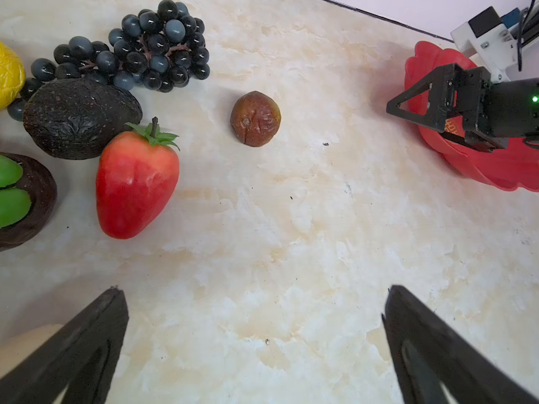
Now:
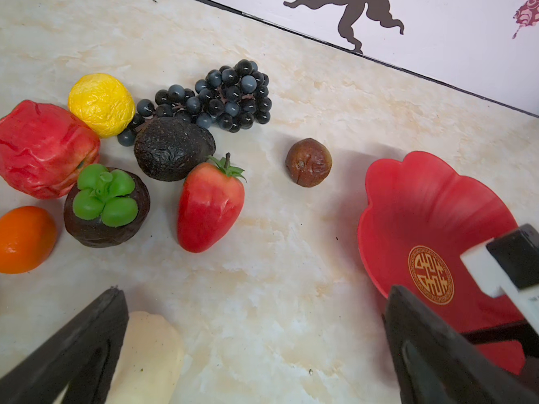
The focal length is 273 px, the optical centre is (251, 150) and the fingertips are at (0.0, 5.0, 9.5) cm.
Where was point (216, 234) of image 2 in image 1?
[146, 215]
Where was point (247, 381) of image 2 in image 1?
[196, 367]
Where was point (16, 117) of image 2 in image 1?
out of view
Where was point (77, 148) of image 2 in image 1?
out of view
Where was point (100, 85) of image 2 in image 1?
out of view
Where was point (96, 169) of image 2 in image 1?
out of view
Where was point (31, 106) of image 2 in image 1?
out of view
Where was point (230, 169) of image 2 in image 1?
[158, 137]
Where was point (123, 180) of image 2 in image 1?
out of view
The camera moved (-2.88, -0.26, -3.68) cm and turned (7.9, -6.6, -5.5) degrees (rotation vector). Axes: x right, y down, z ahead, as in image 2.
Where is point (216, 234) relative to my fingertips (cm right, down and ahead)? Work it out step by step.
In image 1: (146, 215)
Lens distortion: small
Without the rotation = (146, 215) rotated by (-7.9, 6.6, 5.5) degrees = (170, 244)
Parallax in x = 170 - 216 = -46 px
Pixels from centre = 170 - 251 = -81 px
Depth = (focal length * move right - pixels from centre * move ahead) / parallax = (273 * (-2.88) - (-81) * (-3.68)) / (-46) = (-786.24 - 298.08) / (-46) = -1084.32 / (-46) = 23.6 cm
Right of the camera ≈ -3.1 cm
Down from the camera ≈ 6.8 cm
Offset = (right, down, depth) - fingertips = (-3.1, 6.8, 23.6) - (0.0, 5.0, 9.5) = (-3.1, 1.8, 14.1) cm
Between the fingers? no
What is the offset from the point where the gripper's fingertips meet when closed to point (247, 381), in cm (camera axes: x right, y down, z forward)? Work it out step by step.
In image 1: (196, 367)
Lens distortion: small
Without the rotation = (196, 367) rotated by (-7.9, 6.6, 5.5) degrees = (199, 424)
Parallax in x = 199 - 247 = -48 px
Pixels from centre = 199 - 251 = -52 px
Depth = (focal length * move right - pixels from centre * move ahead) / parallax = (273 * (-2.88) - (-52) * (-3.68)) / (-48) = (-786.24 - 191.36) / (-48) = -977.6 / (-48) = 20.4 cm
Right of the camera ≈ -0.4 cm
Down from the camera ≈ 16.2 cm
Offset = (right, down, depth) - fingertips = (-0.4, 16.2, 20.4) - (0.0, 5.0, 9.5) = (-0.4, 11.2, 10.9) cm
Between the fingers? no
